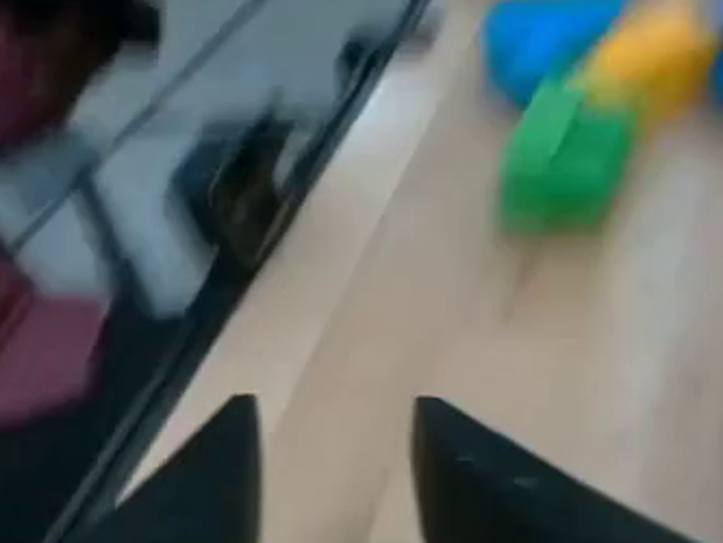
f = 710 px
Considering only the image's vertical axis, the way the small green brick @ x=567, y=153 lies from the oblong yellow studded plastic brick @ x=650, y=61 is down.
For horizontal centring in the image, the small green brick @ x=567, y=153 has to move to the left.
For it to be horizontally centred in the picture, the oblong yellow studded plastic brick @ x=650, y=61 would have to travel to the left.
